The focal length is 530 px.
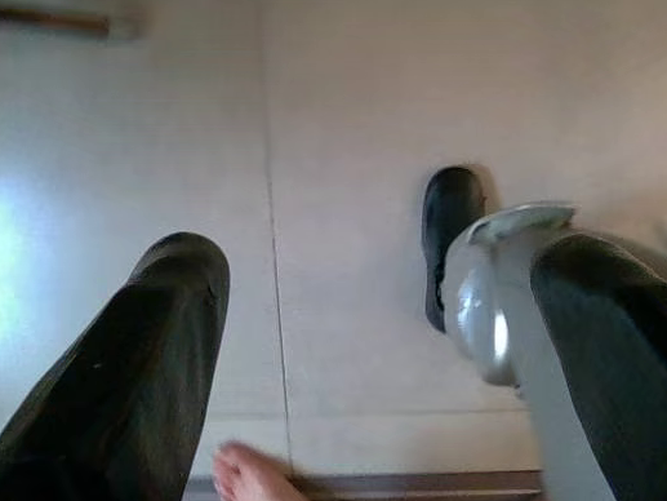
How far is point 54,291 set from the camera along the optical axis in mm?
723

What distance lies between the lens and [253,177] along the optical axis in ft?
2.142

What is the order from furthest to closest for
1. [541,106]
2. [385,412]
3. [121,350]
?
[385,412] > [541,106] > [121,350]

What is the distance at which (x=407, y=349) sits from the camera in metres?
0.669

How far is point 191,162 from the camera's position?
2.165ft

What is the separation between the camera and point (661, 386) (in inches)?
2.54

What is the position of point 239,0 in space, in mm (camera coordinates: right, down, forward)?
(-113, -300, 620)

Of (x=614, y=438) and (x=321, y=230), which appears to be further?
(x=321, y=230)

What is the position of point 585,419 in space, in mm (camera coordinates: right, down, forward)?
(42, 28, 87)

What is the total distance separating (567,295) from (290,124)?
0.578 meters

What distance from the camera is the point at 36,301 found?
0.729 m

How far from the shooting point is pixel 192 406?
0.081 metres

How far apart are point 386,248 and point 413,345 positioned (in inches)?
5.11

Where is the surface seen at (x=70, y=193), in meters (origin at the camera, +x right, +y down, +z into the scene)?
(-0.346, -0.076, 0.693)

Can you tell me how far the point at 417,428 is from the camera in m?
0.692

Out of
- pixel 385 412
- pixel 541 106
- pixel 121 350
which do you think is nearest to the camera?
pixel 121 350

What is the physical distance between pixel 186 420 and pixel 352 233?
0.574 metres

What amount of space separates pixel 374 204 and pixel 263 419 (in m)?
0.328

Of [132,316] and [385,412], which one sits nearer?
[132,316]

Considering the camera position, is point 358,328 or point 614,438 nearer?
point 614,438

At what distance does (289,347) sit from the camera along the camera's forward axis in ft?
2.264

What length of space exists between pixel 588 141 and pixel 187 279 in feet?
2.040

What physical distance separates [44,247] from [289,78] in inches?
15.84
